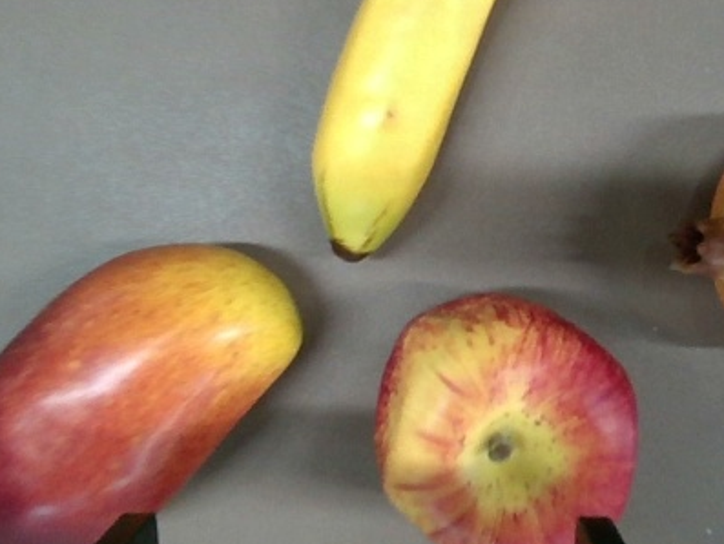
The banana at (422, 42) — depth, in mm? 191
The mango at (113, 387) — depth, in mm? 188
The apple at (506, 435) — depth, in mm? 170
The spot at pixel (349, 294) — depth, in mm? 235
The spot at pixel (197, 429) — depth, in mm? 199
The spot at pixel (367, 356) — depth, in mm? 236
